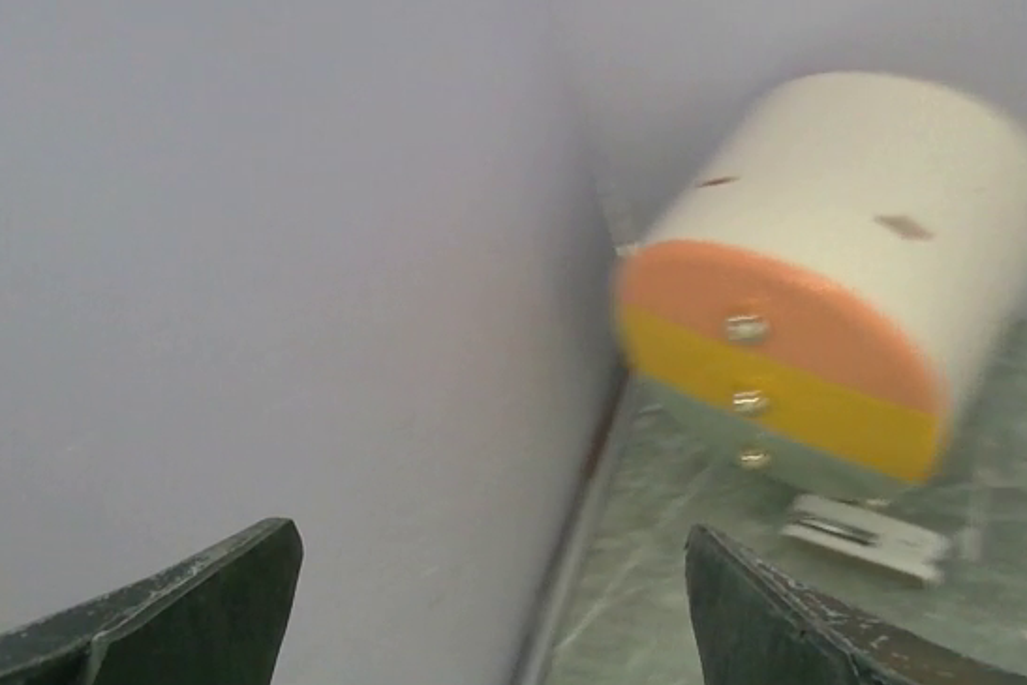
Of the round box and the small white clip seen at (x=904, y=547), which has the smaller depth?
the round box

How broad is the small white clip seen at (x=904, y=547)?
approx. 3.7 centimeters

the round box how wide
approx. 21.3 centimeters

